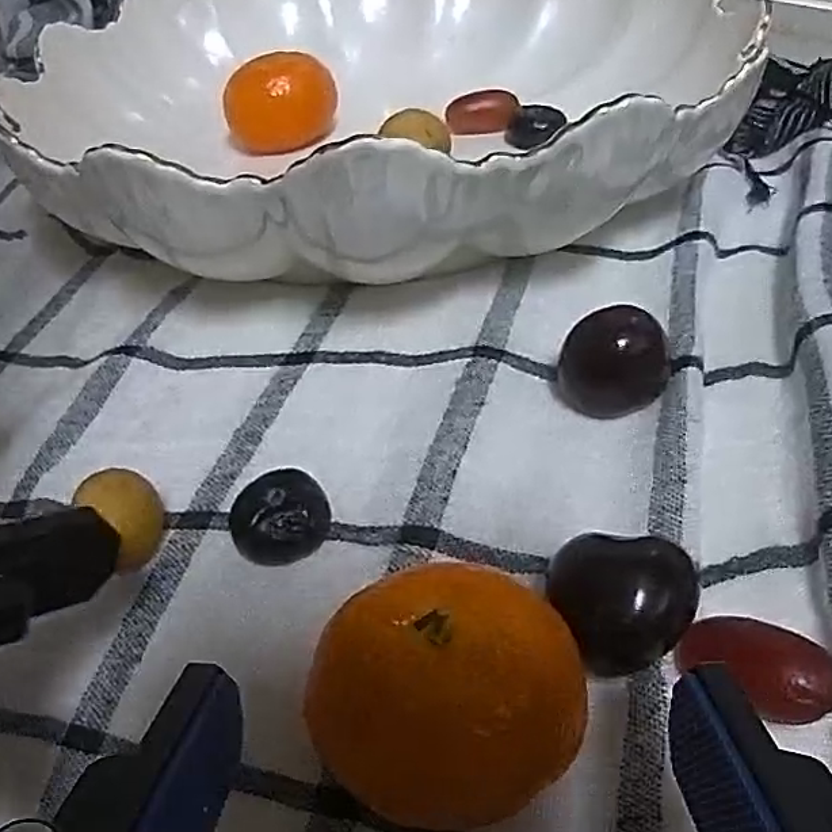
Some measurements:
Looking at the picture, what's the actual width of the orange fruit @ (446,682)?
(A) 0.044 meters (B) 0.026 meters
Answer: (A) 0.044 meters
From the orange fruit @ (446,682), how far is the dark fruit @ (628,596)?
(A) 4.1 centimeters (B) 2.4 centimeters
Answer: (A) 4.1 centimeters
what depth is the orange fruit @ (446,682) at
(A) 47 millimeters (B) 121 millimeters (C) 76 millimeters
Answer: (B) 121 millimeters
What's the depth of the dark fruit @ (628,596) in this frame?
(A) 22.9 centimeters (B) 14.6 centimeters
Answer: (B) 14.6 centimeters
